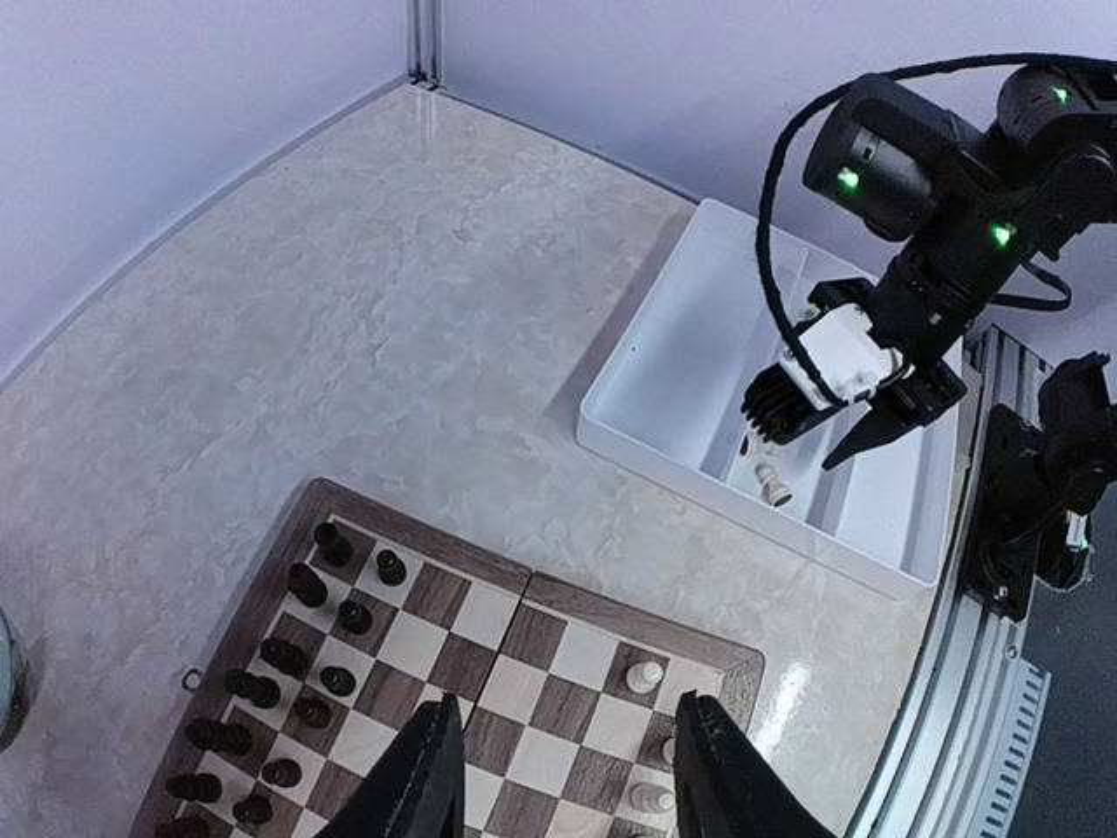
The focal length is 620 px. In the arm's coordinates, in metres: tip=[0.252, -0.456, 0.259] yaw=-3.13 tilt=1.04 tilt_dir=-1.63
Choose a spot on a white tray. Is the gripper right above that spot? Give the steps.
White tray: at (660, 409)
Where the gripper would land: (515, 761)
Error right in the image ≈ 0.101 m
Error up in the image ≈ 0.232 m
Image right, in the arm's axes = (cos(yaw), sin(yaw)) = (cos(-3.13), sin(-3.13)) = (-1.000, -0.012)
Image up, in the arm's axes = (-sin(yaw), cos(yaw)) = (0.012, -1.000)
Move = error right × image right + error up × image up = 0.101 × (-1.000, -0.012) + 0.232 × (0.012, -1.000) = (-0.098, -0.233) m
New position = tip + move = (0.252, -0.456) + (-0.098, -0.233) = (0.154, -0.689) m
Distance to move = √((-0.098)² + (-0.233)²) = 0.253 m
Lined up (within 0.02 m)? 0.253 ≥ 0.02, so no
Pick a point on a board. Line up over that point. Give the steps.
Board: at (533, 653)
Where the gripper would land: (515, 761)
Error right in the image ≈ 0.010 m
Error up in the image ≈ 0.058 m
Image right, in the arm's axes = (cos(yaw), sin(yaw)) = (cos(-3.13), sin(-3.13)) = (-1.000, -0.012)
Image up, in the arm's axes = (-sin(yaw), cos(yaw)) = (0.012, -1.000)
Move = error right × image right + error up × image up = 0.010 × (-1.000, -0.012) + 0.058 × (0.012, -1.000) = (-0.009, -0.058) m
New position = tip + move = (0.252, -0.456) + (-0.009, -0.058) = (0.243, -0.514) m
Distance to move = √((-0.009)² + (-0.058)²) = 0.059 m
Lined up to begin with (within 0.02 m)? 0.059 ≥ 0.02, so no
